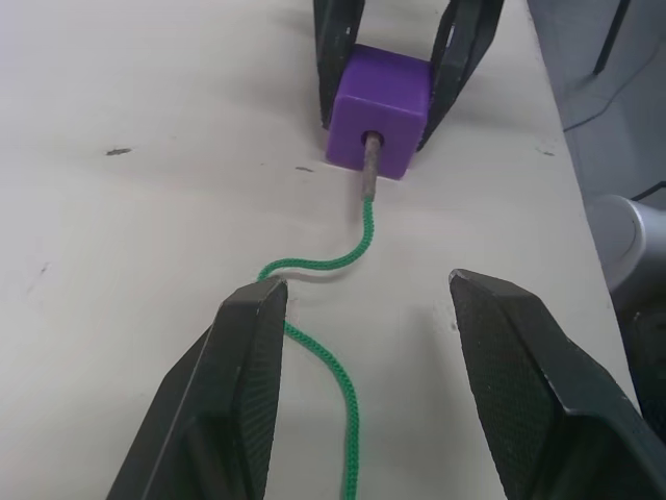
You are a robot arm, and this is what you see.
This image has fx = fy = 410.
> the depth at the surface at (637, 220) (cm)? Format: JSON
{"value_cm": 29}
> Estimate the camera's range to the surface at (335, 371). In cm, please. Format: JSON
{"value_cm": 11}
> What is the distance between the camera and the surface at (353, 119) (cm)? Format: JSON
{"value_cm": 13}
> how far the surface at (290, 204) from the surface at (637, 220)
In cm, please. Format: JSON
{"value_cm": 28}
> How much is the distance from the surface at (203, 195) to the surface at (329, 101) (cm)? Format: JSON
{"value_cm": 5}
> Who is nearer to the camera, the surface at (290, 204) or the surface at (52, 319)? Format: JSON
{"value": "surface at (52, 319)"}
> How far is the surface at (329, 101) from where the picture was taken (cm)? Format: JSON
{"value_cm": 14}
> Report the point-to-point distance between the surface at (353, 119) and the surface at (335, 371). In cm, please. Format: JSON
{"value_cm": 8}
